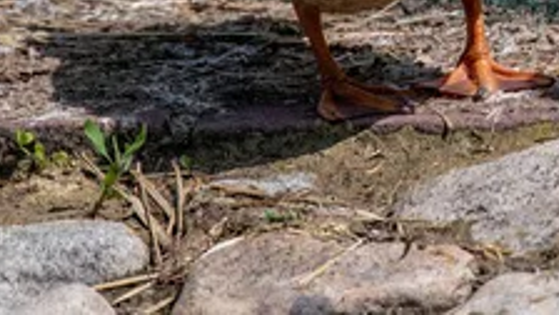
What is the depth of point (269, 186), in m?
9.578
